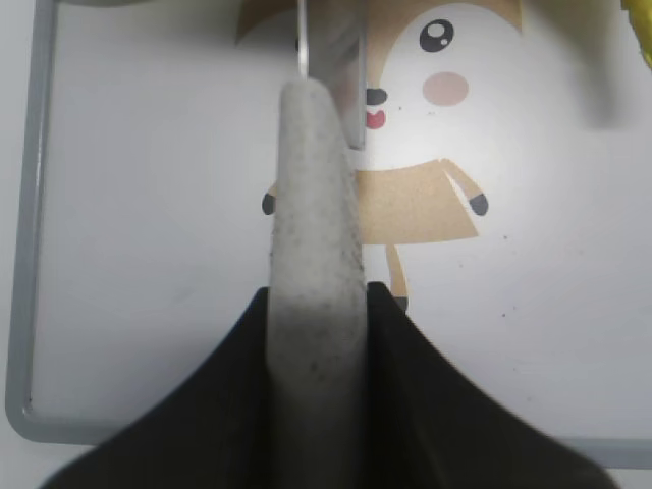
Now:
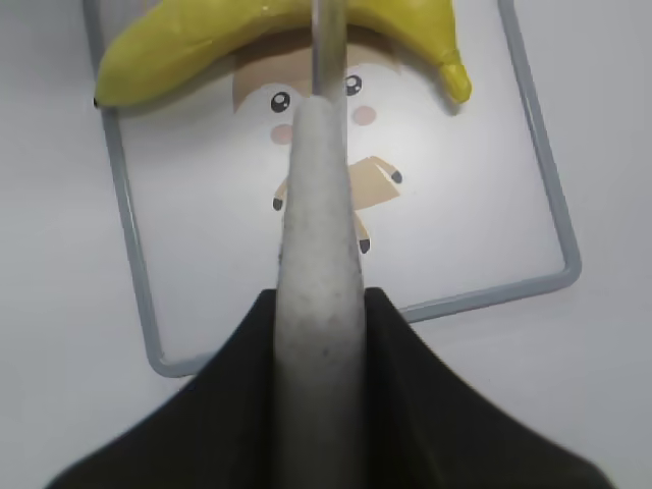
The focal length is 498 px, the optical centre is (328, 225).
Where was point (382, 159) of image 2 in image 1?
[461, 168]
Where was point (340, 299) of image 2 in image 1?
moved
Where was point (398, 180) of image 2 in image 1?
[481, 211]
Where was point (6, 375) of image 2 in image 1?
out of view
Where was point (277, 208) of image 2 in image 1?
[268, 210]
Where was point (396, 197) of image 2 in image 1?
[471, 237]
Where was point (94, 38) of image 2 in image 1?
out of view
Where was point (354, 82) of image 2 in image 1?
[440, 30]
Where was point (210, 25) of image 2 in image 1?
out of view
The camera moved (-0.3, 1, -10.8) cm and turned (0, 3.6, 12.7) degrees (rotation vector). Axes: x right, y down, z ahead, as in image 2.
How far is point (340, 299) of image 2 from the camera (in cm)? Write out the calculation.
Same point in image 1: it moved, so can't triangulate
Estimated depth ~ 9.8 cm
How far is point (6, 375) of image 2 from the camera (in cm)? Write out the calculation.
Same point in image 1: out of view, so can't triangulate
Estimated depth ~ 27.5 cm
